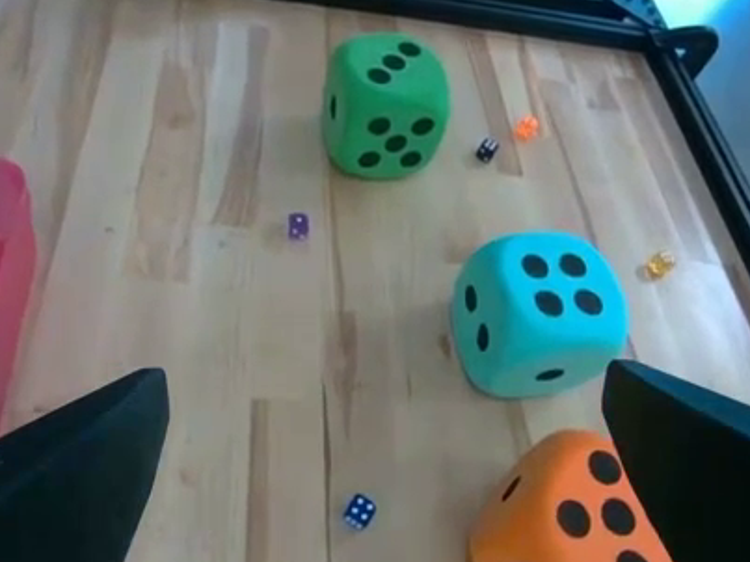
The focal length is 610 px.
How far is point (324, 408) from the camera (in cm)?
36.9
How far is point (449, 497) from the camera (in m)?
0.354
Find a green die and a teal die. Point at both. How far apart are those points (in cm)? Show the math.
Green die: at (386, 110), depth ≈ 42.0 cm
Teal die: at (538, 311), depth ≈ 33.8 cm
Difference in the image plane ≈ 15.8 cm
Depth difference = 42.0 − 33.8 = 8.2 cm
Total distance = √(difference in the image plane² + depth difference²) = √(15.8² + 8.2²) = 17.8 cm
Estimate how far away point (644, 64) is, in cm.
63.7
